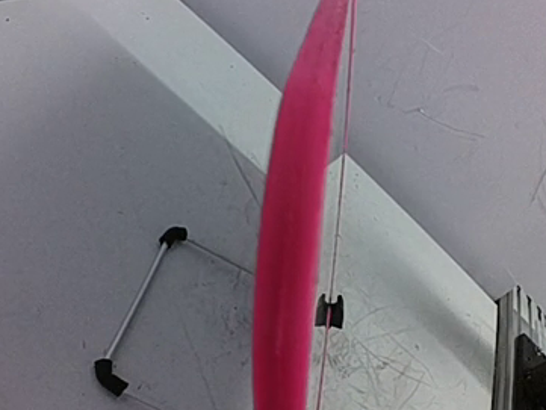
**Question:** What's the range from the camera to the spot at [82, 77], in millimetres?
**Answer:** 466 mm.

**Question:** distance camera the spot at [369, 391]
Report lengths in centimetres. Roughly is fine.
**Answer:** 44 cm.

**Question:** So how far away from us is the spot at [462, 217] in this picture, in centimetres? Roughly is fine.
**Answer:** 71 cm.

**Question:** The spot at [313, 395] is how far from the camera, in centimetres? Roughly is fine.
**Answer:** 40 cm.

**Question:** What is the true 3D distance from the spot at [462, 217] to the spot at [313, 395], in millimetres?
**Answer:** 417 mm.

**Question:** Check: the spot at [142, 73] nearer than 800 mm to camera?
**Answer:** Yes.

